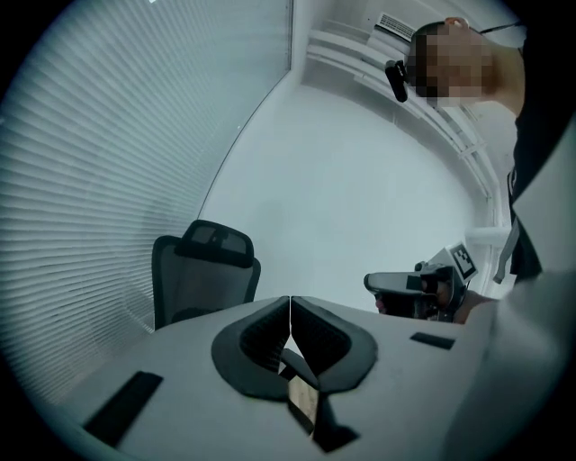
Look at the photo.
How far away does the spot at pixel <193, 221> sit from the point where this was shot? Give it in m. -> 0.487
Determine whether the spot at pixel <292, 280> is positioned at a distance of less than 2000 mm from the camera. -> Yes
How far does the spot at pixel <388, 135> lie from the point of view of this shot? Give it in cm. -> 102.4
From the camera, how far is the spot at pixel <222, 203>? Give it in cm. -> 79.6
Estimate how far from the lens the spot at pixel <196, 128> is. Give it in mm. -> 414
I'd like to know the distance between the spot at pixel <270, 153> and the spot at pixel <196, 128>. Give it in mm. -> 608
